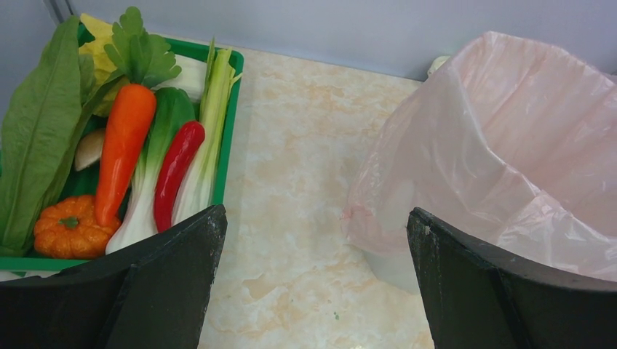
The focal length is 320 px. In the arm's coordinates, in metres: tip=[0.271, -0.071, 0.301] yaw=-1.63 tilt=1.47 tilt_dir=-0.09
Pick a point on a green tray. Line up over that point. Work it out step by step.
Green tray: at (82, 181)
Going straight down, the gripper lands at: (254, 318)
Error right in the image ≈ -0.233 m
Error up in the image ≈ 0.144 m
Image right, in the arm's axes = (cos(yaw), sin(yaw)) = (cos(-1.63), sin(-1.63)) = (-0.059, -0.998)
Image up, in the arm's axes = (-sin(yaw), cos(yaw)) = (0.998, -0.059)
Move = error right * image right + error up * image up = -0.233 * (-0.059, -0.998) + 0.144 * (0.998, -0.059) = (0.157, 0.224) m
Goal = tip + move = (0.271, -0.071) + (0.157, 0.224) = (0.428, 0.153) m
Distance to move = sqrt(0.157^2 + 0.224^2) = 0.274 m
Lined up before moving (within 0.02 m)? 0.274 >= 0.02, so no
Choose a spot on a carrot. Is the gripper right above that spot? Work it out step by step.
Carrot: at (134, 108)
Going straight down, the gripper lands at: (254, 318)
Error right in the image ≈ -0.173 m
Error up in the image ≈ 0.202 m
Image right, in the arm's axes = (cos(yaw), sin(yaw)) = (cos(-1.63), sin(-1.63)) = (-0.059, -0.998)
Image up, in the arm's axes = (-sin(yaw), cos(yaw)) = (0.998, -0.059)
Move = error right * image right + error up * image up = -0.173 * (-0.059, -0.998) + 0.202 * (0.998, -0.059) = (0.212, 0.161) m
Goal = tip + move = (0.271, -0.071) + (0.212, 0.161) = (0.483, 0.090) m
Distance to move = sqrt(0.212^2 + 0.161^2) = 0.266 m
Lined up (within 0.02 m)? 0.266 >= 0.02, so no
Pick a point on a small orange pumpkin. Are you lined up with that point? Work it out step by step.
Small orange pumpkin: at (71, 238)
Going straight down, the gripper lands at: (254, 318)
Error right in the image ≈ -0.200 m
Error up in the image ≈ 0.057 m
Image right, in the arm's axes = (cos(yaw), sin(yaw)) = (cos(-1.63), sin(-1.63)) = (-0.059, -0.998)
Image up, in the arm's axes = (-sin(yaw), cos(yaw)) = (0.998, -0.059)
Move = error right * image right + error up * image up = -0.200 * (-0.059, -0.998) + 0.057 * (0.998, -0.059) = (0.069, 0.196) m
Goal = tip + move = (0.271, -0.071) + (0.069, 0.196) = (0.340, 0.125) m
Distance to move = sqrt(0.069^2 + 0.196^2) = 0.208 m
Lined up (within 0.02 m)? 0.208 >= 0.02, so no
